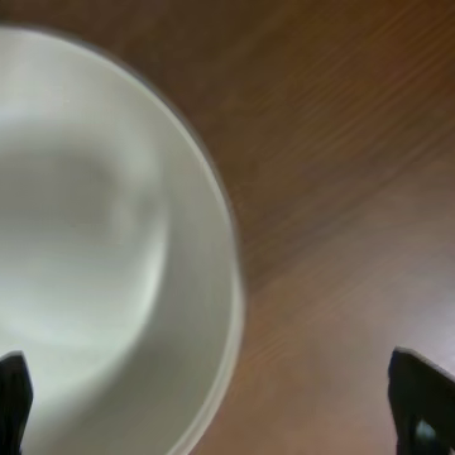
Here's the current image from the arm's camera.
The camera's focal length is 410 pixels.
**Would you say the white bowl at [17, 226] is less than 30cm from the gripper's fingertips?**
Yes.

